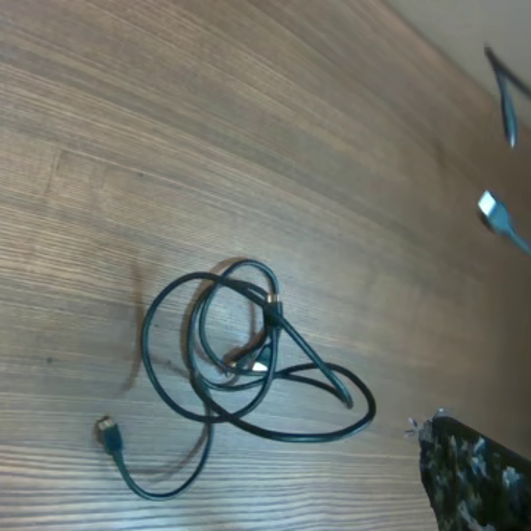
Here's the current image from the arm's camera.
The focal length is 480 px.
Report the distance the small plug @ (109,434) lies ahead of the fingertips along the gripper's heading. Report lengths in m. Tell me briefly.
That'd be 0.220 meters.
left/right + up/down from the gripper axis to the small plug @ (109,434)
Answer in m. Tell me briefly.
The gripper should go 0.075 meters left and 0.223 meters down.
